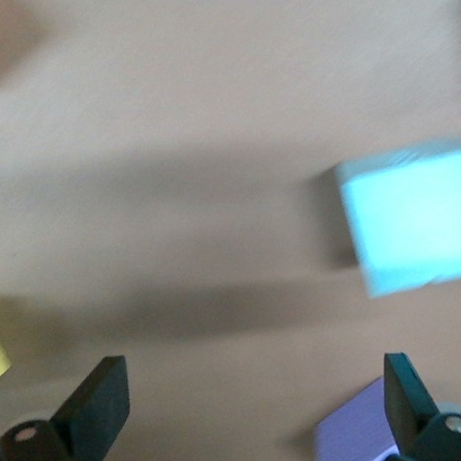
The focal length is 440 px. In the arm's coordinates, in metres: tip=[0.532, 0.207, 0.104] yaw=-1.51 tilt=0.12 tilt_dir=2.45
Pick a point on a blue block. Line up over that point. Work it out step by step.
Blue block: pixel (419, 203)
Spot straight below the gripper: (280, 263)
Gap right in the image ~ 0.069 m
Gap up in the image ~ 0.050 m
Image right, in the arm's axes = (cos(yaw), sin(yaw)) = (cos(-1.51), sin(-1.51)) = (0.061, -0.998)
Image up, in the arm's axes = (-sin(yaw), cos(yaw)) = (0.998, 0.061)
Move = gap right * image right + gap up * image up = 0.069 * (0.061, -0.998) + 0.050 * (0.998, 0.061) = (0.054, -0.066) m
Target = tip + move = (0.532, 0.207) + (0.054, -0.066) = (0.586, 0.141) m
Length of the move = sqrt(0.054**2 + (-0.066)**2) = 0.085 m
Lined up already (within 0.02 m)? 0.085 >= 0.02, so no
